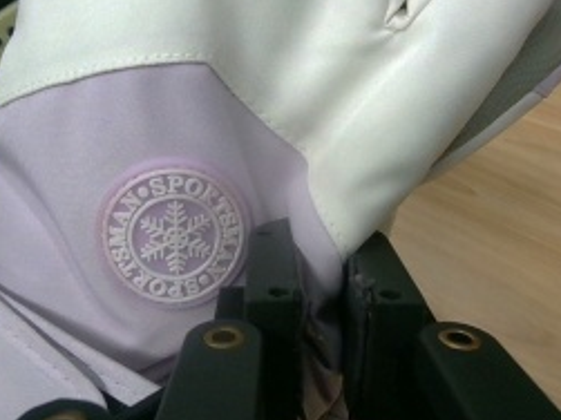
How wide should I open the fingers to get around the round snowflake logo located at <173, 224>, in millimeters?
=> ~25 millimeters.
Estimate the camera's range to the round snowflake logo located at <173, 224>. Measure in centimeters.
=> ~8.4 centimeters.
